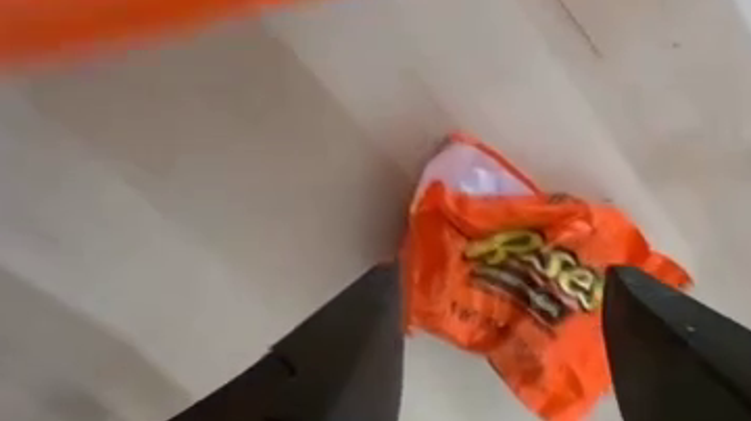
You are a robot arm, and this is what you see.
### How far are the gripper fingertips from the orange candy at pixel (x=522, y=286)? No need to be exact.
2 inches

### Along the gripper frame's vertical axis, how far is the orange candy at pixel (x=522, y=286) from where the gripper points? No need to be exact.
1 inch down

